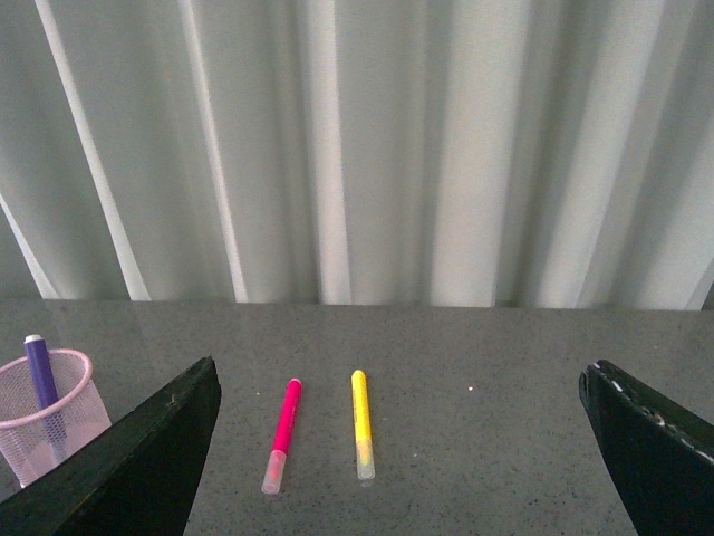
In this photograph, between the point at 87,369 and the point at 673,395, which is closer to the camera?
the point at 87,369

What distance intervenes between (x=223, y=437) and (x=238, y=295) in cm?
26.8

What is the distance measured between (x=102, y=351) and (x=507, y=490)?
50.6 cm

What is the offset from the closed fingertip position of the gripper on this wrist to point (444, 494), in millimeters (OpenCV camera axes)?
(68, 170, 284)

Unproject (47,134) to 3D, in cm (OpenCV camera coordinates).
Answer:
(-41.2, -18.5, 58.4)

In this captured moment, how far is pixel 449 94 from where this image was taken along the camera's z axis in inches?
20.37

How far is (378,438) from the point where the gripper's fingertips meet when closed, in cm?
36.6

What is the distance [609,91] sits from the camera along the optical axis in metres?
0.485

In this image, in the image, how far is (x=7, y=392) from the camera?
0.374 metres

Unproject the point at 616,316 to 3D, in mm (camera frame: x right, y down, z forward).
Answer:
(363, 61, 620)

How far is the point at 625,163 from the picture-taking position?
528mm

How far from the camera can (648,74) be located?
479 mm

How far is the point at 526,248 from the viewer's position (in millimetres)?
645

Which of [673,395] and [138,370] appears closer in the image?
[673,395]

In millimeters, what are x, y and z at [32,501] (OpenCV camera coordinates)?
(-44, 31, 60)

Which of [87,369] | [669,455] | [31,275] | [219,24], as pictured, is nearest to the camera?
[669,455]

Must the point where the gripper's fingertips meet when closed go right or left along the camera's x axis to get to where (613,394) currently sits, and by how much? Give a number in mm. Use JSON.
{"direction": "right", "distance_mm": 43}

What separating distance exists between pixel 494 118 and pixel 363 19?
0.184 m

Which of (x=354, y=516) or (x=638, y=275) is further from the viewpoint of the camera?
(x=638, y=275)

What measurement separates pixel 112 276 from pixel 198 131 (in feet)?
0.986

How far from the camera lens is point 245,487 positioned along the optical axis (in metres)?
0.394

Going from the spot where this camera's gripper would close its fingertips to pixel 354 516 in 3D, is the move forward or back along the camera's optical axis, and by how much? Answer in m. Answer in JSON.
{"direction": "forward", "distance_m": 0.269}

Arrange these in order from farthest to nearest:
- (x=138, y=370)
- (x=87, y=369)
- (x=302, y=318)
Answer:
1. (x=302, y=318)
2. (x=138, y=370)
3. (x=87, y=369)

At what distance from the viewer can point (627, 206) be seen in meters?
0.589

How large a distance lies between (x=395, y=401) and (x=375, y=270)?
0.723 ft

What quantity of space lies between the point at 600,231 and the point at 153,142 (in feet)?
1.939

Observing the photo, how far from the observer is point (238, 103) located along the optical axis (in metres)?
0.529
